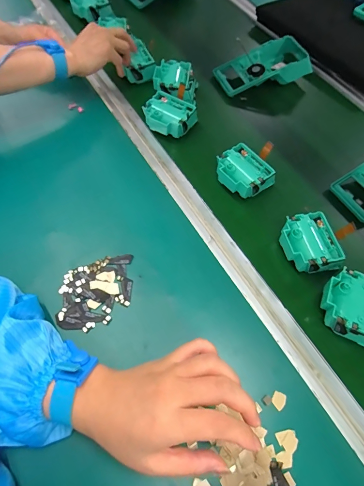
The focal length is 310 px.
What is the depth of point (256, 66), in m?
0.60
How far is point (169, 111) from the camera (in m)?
0.51
